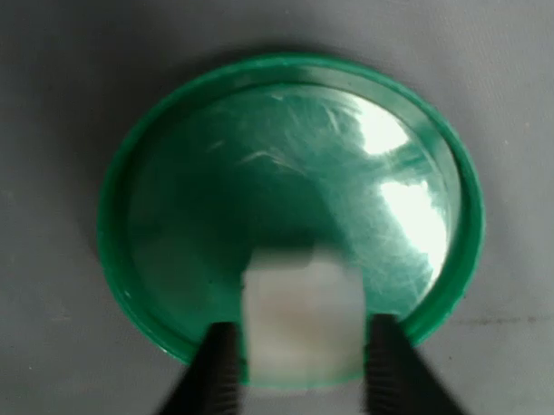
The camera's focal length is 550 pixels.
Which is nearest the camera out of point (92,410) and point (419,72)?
point (419,72)
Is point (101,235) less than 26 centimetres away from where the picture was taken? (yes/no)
yes
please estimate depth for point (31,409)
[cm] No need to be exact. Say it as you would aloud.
sixteen centimetres
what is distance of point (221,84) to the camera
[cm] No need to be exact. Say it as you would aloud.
twelve centimetres
